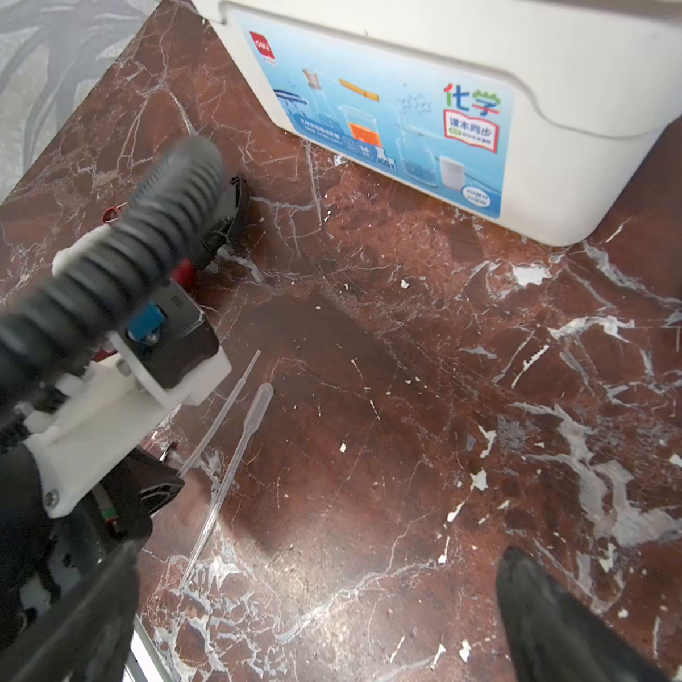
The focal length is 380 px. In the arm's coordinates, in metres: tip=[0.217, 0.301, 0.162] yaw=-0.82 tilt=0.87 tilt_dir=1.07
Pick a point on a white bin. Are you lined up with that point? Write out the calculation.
White bin: pixel (510, 105)
Where the gripper would land, going straight down: (399, 520)
Gap right in the picture ≈ 0.076 m
Gap up in the picture ≈ 0.163 m
Picture right, in the arm's axes = (cos(yaw), sin(yaw)) = (cos(-0.82), sin(-0.82)) = (0.682, -0.731)
Picture up, in the arm's axes = (-sin(yaw), cos(yaw)) = (0.731, 0.682)
Move = gap right × picture right + gap up × picture up = 0.076 × (0.682, -0.731) + 0.163 × (0.731, 0.682) = (0.171, 0.056) m
Goal = tip + move = (0.217, 0.301) + (0.171, 0.056) = (0.388, 0.357) m
Distance to move = √(0.171² + 0.056²) = 0.180 m
Lined up (within 0.02 m)? 0.180 ≥ 0.02, so no
